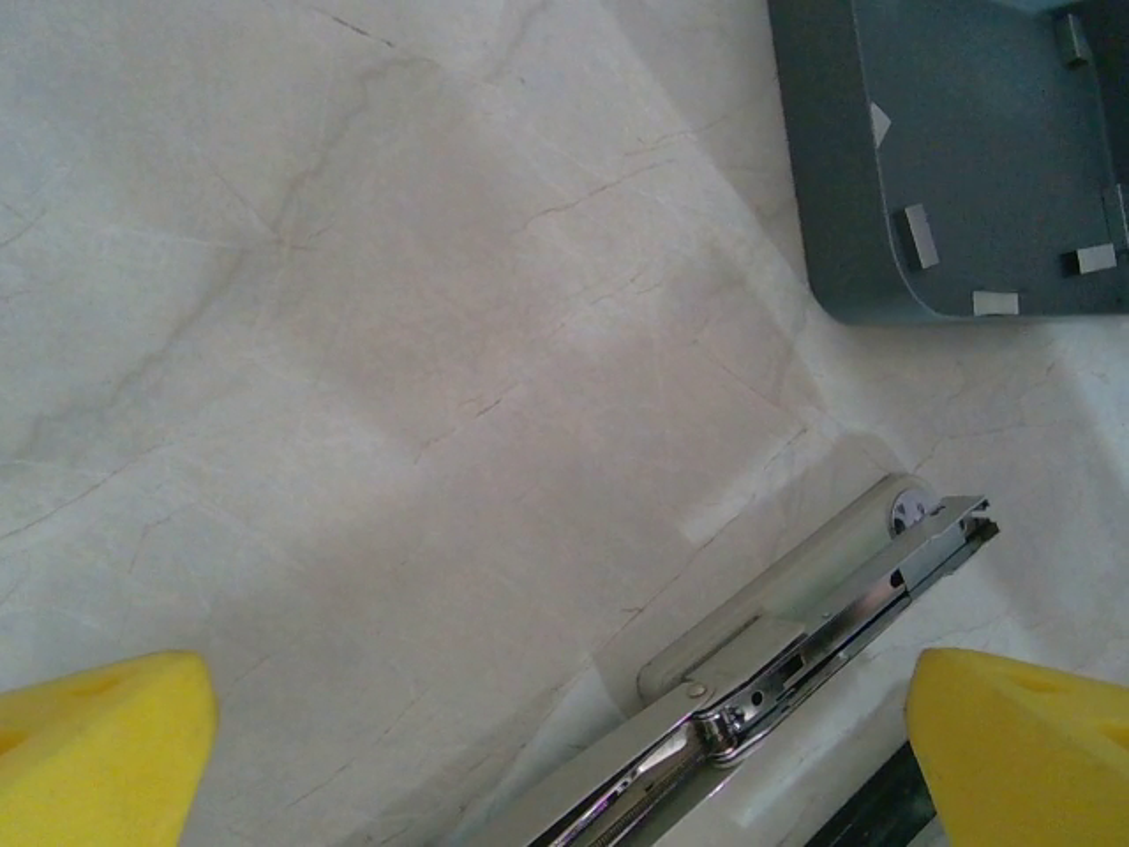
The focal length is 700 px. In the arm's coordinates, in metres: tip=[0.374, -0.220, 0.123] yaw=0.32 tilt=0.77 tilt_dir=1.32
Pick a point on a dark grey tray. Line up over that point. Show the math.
Dark grey tray: at (988, 124)
Spot straight below the gripper: (378, 620)
Offset right in the image: about 0.286 m
Offset up in the image: about 0.222 m
Image right, in the arm's axes = (cos(yaw), sin(yaw)) = (cos(0.32), sin(0.32)) = (0.949, 0.315)
Image up, in the arm's axes = (-sin(yaw), cos(yaw)) = (-0.315, 0.949)
Move = offset right * image right + offset up * image up = 0.286 * (0.949, 0.315) + 0.222 * (-0.315, 0.949) = (0.201, 0.301) m
New position = tip + move = (0.374, -0.220) + (0.201, 0.301) = (0.575, 0.081) m
Length of the move = sqrt(0.201^2 + 0.301^2) = 0.362 m
Lined up to begin with (within 0.02 m)? 0.362 >= 0.02, so no
